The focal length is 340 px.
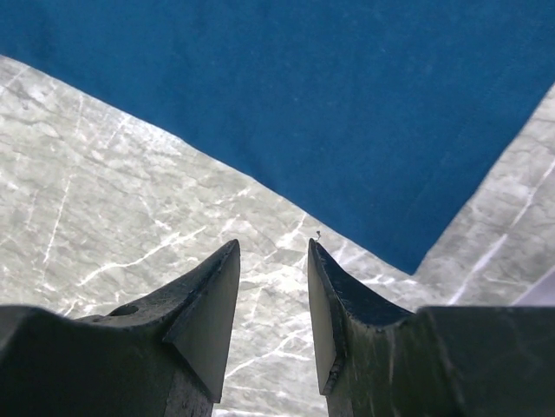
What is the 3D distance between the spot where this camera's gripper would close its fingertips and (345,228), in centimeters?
9.8

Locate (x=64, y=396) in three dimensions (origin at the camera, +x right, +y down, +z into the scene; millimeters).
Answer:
(-26, 22, 40)

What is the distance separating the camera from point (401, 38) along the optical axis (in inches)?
7.55

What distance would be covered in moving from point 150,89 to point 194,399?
0.20 meters

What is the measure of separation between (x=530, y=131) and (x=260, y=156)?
0.538 feet

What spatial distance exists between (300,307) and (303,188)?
95 mm

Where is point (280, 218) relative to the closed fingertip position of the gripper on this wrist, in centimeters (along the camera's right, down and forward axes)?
(0.3, -1.0, 9.2)

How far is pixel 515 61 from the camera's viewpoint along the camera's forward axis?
187 mm

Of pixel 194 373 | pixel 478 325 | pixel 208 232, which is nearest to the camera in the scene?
pixel 478 325

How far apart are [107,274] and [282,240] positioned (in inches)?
5.94

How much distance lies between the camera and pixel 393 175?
218 millimetres

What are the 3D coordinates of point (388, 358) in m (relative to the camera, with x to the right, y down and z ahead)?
(0.014, 0.020, 0.045)

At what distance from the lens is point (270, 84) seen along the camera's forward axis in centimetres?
21.1

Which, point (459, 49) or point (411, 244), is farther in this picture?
point (411, 244)

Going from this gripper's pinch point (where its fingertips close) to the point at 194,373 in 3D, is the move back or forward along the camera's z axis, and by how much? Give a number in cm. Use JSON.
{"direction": "back", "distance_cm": 6.9}

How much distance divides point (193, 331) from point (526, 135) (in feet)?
0.71

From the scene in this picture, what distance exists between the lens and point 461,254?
0.756 ft

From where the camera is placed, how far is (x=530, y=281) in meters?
0.23

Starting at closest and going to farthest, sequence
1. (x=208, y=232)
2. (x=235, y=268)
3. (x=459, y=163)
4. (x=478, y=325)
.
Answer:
(x=478, y=325) < (x=235, y=268) < (x=459, y=163) < (x=208, y=232)

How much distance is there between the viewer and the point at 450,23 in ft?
0.61

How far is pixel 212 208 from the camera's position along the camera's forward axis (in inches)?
9.68

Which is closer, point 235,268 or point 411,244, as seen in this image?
point 235,268

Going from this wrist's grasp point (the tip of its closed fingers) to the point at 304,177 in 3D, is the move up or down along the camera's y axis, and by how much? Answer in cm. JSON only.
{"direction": "up", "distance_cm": 3.8}

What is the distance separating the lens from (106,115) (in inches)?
9.24

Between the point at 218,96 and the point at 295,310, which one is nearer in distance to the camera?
the point at 218,96

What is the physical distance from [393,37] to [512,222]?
13.9 cm

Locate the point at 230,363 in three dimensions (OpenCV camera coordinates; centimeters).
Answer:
(-4.6, 13.4, 29.1)
